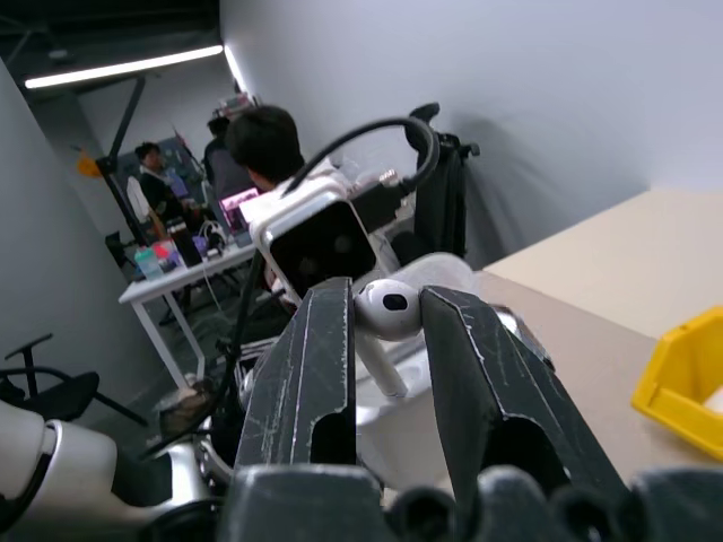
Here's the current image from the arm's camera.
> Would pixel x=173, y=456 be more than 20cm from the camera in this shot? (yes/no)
Yes.
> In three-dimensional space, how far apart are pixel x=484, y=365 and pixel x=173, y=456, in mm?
309mm.
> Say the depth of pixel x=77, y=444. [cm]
25.0cm.
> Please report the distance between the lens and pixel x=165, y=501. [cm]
28.9cm.
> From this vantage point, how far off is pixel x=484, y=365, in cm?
6.7cm.
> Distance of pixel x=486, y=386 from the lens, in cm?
6.4cm.
